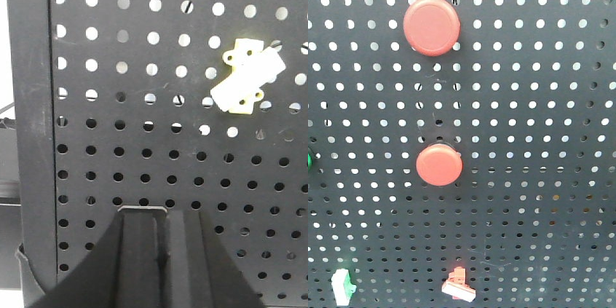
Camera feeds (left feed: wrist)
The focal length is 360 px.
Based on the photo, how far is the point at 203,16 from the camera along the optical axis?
175 mm

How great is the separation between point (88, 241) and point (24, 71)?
0.106 metres

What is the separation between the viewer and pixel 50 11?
0.576 ft

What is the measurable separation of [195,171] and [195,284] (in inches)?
5.01

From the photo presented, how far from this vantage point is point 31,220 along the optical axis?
0.216m

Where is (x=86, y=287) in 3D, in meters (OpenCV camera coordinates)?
(-0.014, 0.027, 0.074)

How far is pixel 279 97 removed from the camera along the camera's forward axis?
0.618ft

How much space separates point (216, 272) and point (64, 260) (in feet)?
0.539

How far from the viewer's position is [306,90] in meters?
0.187

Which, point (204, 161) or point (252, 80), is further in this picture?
point (204, 161)

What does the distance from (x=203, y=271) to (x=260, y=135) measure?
130 mm

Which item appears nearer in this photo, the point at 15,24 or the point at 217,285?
the point at 217,285

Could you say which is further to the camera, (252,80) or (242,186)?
(242,186)

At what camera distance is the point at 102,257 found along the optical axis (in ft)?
0.283

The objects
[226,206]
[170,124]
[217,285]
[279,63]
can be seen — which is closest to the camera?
[217,285]

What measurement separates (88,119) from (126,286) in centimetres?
13.0

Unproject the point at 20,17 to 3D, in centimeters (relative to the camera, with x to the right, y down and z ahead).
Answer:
(-6.5, -6.7, 17.6)

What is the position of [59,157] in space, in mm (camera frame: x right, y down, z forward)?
(-53, 2, 202)

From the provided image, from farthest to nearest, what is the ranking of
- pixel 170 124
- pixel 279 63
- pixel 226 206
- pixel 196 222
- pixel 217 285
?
pixel 226 206, pixel 170 124, pixel 279 63, pixel 196 222, pixel 217 285

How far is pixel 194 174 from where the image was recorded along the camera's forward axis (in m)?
0.205

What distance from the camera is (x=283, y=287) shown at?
23.3cm

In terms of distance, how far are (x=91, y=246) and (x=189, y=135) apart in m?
0.095

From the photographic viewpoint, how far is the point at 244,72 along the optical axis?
17.0 centimetres
